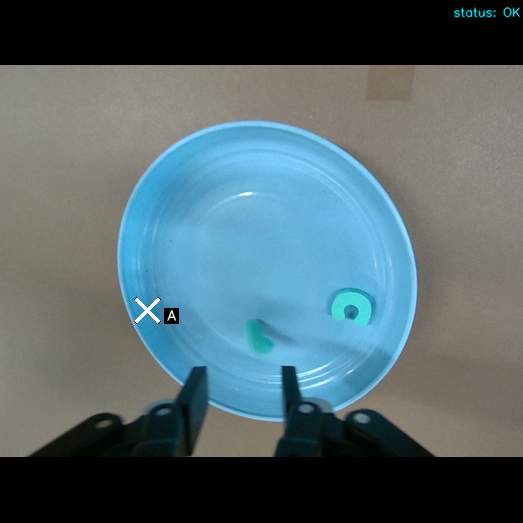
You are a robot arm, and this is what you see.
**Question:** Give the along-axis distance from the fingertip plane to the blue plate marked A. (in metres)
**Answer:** About 0.076 m.

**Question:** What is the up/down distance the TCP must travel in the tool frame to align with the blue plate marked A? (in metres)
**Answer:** 0.021 m up.

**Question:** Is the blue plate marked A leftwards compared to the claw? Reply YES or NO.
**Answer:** YES.

